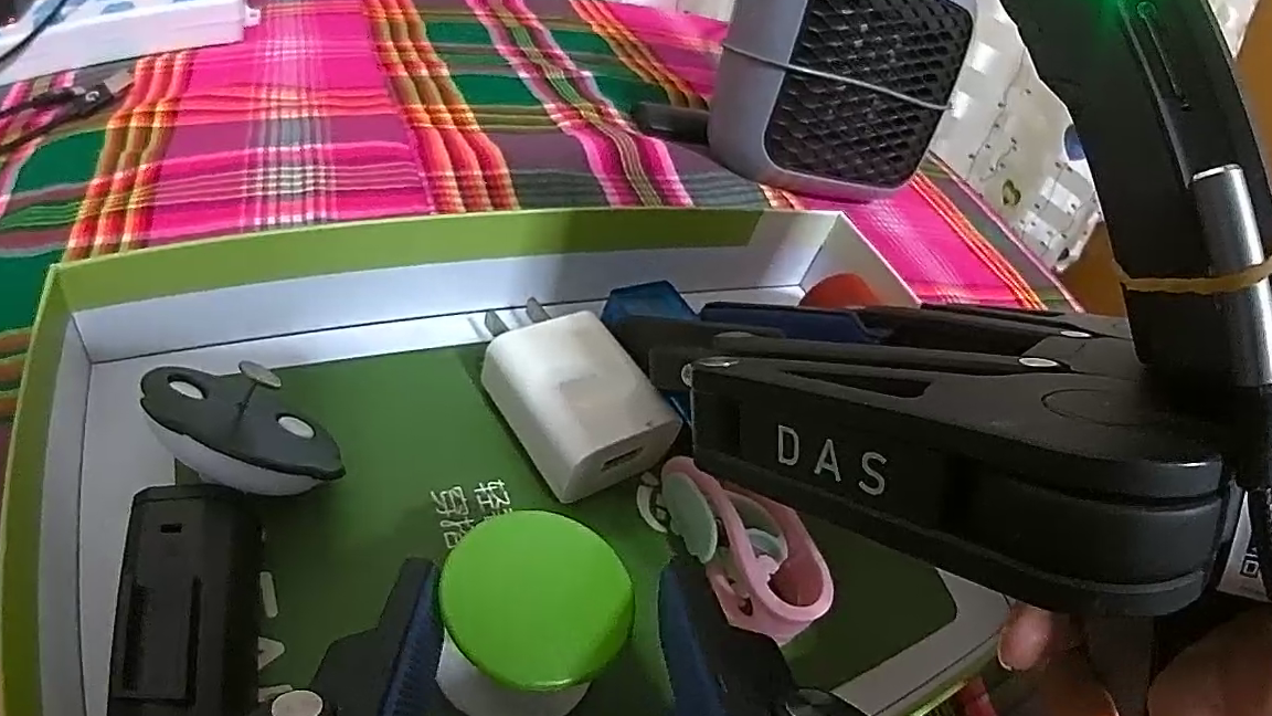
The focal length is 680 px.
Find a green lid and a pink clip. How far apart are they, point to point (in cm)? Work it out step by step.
Green lid: at (537, 599), depth ≈ 11.0 cm
Pink clip: at (770, 595), depth ≈ 13.2 cm
Gap across the image ≈ 4.8 cm
Depth gap = 13.2 - 11.0 = 2.2 cm
Straight-line distance = √(gap across the image² + depth gap²) = √(4.8² + 2.2²) = 5.3 cm
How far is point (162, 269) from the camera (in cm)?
14.0
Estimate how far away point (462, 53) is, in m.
0.321
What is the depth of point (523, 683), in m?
0.101
